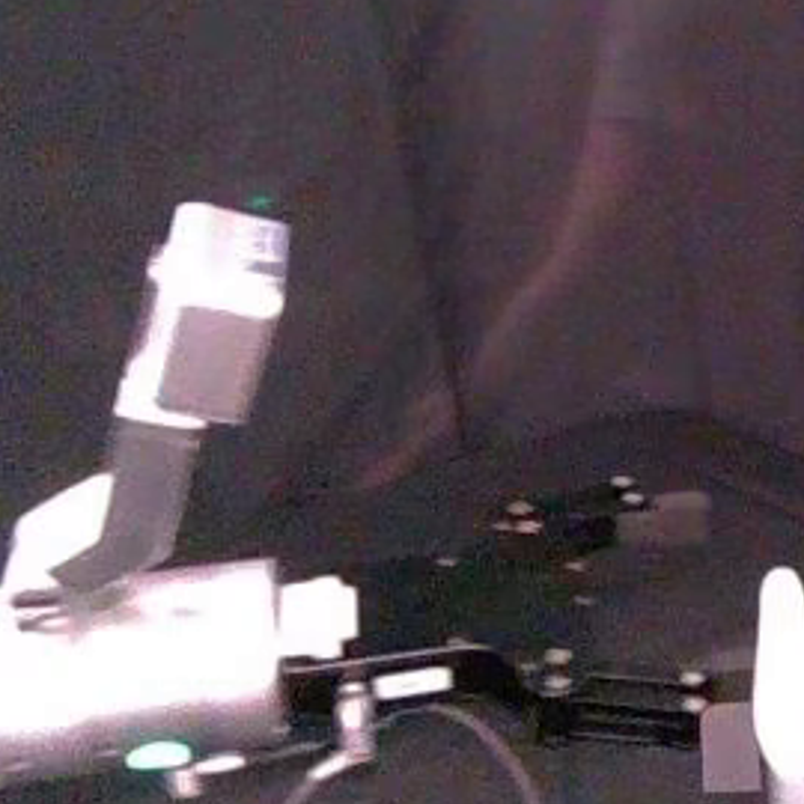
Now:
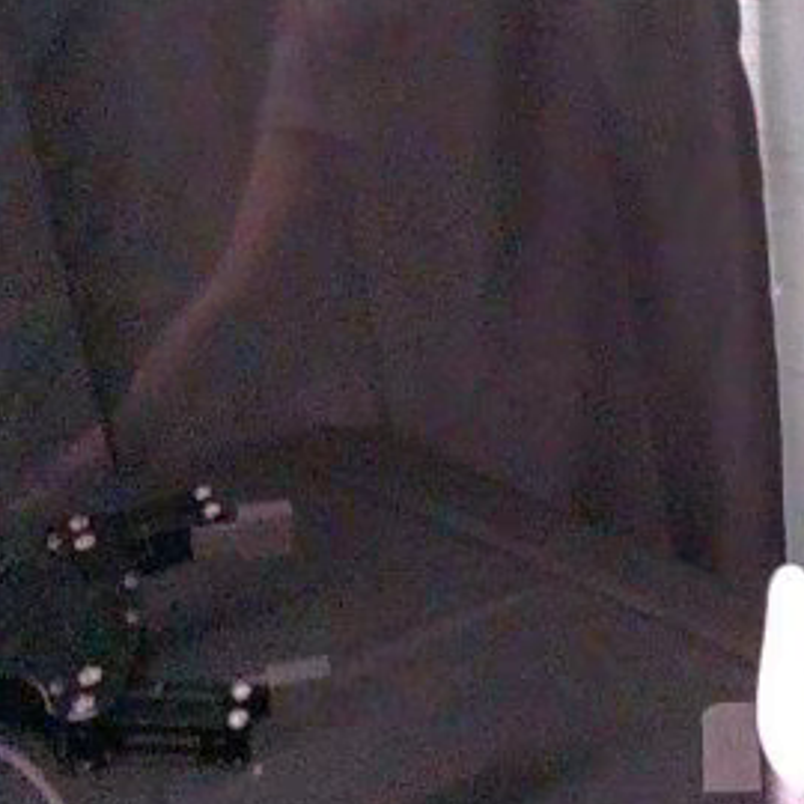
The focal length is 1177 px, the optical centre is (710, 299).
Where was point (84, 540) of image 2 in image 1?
[529, 524]
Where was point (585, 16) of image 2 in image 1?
out of view
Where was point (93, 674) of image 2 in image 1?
[562, 655]
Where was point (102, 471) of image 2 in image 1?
[456, 444]
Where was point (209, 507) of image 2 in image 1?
[630, 495]
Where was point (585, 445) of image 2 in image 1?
out of view
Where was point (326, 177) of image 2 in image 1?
[651, 166]
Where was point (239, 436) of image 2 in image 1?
[569, 416]
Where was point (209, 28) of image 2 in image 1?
[548, 25]
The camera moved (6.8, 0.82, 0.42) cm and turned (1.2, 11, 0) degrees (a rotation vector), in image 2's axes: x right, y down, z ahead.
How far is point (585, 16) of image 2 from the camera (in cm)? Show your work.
In image 1: out of view, so can't triangulate
Depth by eye ~ 87.6 cm
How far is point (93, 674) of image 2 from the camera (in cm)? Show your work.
In image 1: (562, 655)
Lens distortion: small
Corrected for the turn = (562, 655) rotated by (-1.2, -11, 0) degrees = (322, 699)
Disparity in x = 322 - 93 = 229 px
Pixels from centre = 322 - 710 = -388 px
Depth = (focal length * move right - pixels from centre * move ahead) / disparity = (1177 * 6.8 - (-388) * 0.42) / 229 = (8003.6 - (-162.96)) / 229 = 8166.56 / 229 = 35.7 cm
